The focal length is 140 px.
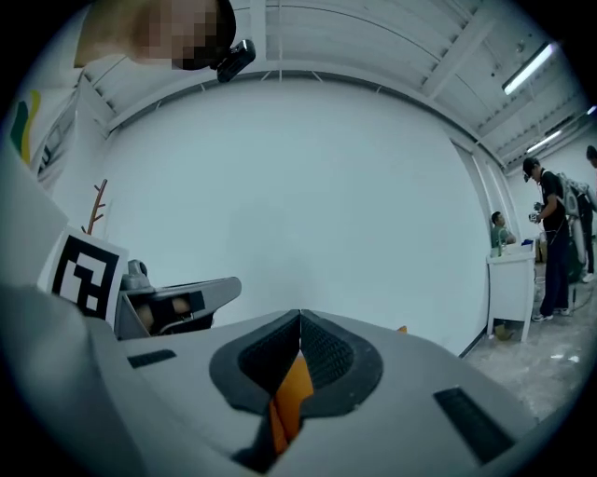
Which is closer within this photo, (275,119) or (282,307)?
(282,307)

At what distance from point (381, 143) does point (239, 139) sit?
92.8cm

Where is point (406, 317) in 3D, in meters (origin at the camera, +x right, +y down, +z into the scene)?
(0.576, 0.429, 0.593)

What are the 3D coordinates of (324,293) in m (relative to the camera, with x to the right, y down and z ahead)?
(0.106, 0.241, 0.578)

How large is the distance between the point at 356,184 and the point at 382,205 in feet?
0.59

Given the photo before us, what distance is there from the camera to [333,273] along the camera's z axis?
59.9cm

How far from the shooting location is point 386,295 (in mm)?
603

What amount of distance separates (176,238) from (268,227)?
1.564ft

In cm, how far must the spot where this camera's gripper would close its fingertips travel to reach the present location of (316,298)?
51.4

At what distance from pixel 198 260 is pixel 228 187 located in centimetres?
37.8

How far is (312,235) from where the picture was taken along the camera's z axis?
2.043 feet

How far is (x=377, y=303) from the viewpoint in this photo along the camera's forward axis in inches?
23.40

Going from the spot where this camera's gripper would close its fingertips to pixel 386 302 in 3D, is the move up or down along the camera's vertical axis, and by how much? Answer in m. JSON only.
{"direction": "down", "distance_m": 0.266}

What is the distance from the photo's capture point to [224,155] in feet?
2.20

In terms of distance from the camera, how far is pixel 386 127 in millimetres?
842

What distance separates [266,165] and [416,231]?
0.92m

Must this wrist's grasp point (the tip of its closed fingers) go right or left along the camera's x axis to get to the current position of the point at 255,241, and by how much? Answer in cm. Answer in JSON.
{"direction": "left", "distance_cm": 18.6}

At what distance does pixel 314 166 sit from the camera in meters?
0.69

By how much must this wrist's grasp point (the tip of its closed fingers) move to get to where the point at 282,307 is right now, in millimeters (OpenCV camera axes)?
(-66, 241, 446)

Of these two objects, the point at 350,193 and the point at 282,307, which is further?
the point at 350,193

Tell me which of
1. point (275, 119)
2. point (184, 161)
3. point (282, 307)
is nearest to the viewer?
point (282, 307)

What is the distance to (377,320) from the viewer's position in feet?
1.90

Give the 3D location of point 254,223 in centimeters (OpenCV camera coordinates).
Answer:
(-20.3, -6.7, 61.3)

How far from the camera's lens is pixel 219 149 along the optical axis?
67.7 centimetres

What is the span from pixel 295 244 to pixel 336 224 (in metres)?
0.21

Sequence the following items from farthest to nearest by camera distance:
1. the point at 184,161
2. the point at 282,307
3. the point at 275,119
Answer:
the point at 275,119, the point at 184,161, the point at 282,307

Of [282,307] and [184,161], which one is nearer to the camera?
[282,307]
